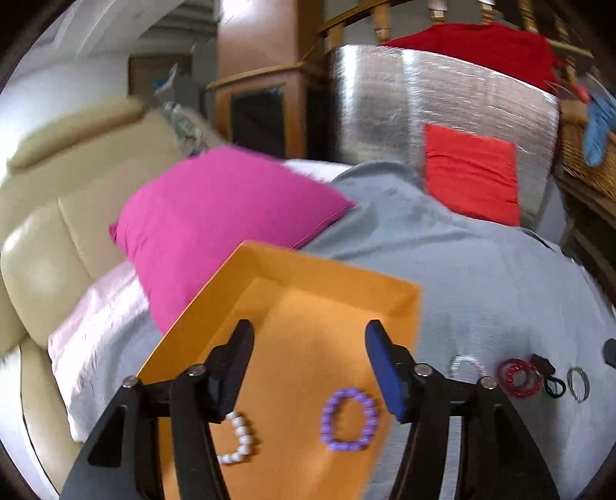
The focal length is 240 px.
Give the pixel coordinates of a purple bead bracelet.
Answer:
(349, 419)

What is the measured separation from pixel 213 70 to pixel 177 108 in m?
5.087

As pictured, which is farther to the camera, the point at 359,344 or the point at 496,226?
the point at 496,226

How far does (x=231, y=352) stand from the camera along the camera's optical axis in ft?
0.288

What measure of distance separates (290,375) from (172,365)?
118 millimetres

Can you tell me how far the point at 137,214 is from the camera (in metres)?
0.321

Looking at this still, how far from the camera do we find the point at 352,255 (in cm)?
39.9

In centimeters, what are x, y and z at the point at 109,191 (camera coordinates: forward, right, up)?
(39.3, -46.7, 16.8)

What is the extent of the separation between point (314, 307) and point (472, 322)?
8.81 inches

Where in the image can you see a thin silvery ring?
[578,384]

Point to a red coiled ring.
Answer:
(518, 379)

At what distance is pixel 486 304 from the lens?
11.23 inches

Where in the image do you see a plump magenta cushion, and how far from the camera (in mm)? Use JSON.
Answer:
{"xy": [216, 215], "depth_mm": 308}

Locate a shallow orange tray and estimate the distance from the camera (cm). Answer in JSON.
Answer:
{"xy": [397, 304], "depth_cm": 22.9}

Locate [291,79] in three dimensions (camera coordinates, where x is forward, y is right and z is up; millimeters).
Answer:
(662, -56, 658)

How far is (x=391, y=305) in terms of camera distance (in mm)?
234

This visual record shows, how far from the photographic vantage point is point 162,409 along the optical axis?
60mm

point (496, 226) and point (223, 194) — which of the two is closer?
point (223, 194)

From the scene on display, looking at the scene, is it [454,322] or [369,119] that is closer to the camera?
[454,322]

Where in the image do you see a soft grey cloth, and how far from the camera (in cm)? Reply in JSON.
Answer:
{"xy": [481, 277], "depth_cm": 33.9}

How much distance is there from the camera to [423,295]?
1.038ft

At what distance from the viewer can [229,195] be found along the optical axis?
13.32 inches

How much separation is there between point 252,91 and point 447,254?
0.888 metres
